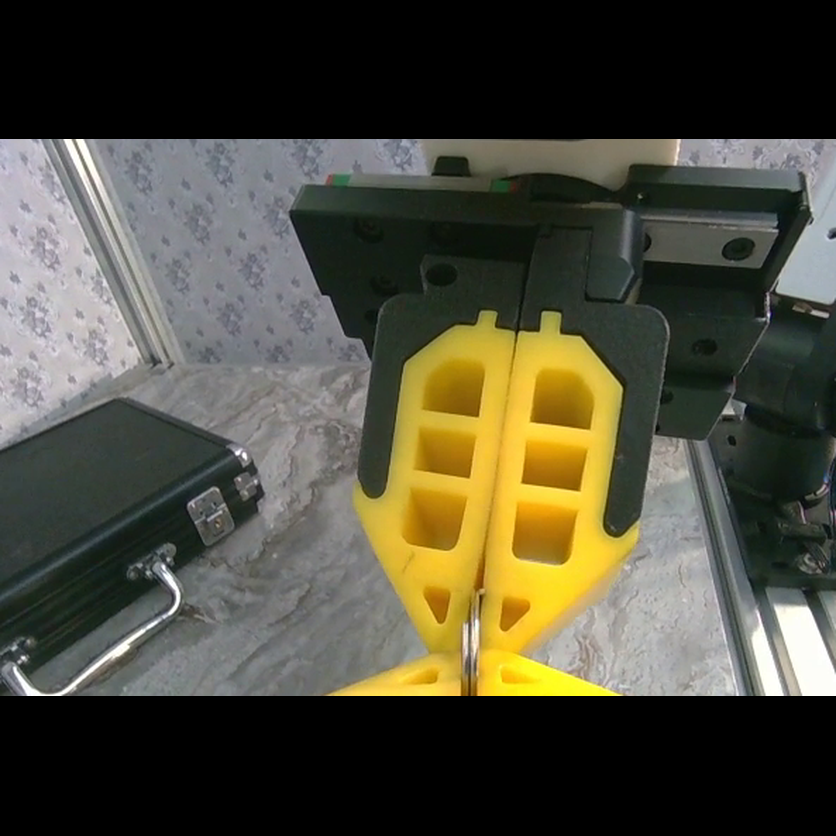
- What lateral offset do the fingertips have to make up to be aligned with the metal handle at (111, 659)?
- Left 22.0 centimetres.
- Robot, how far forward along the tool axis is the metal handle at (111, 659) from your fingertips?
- 18.7 centimetres.
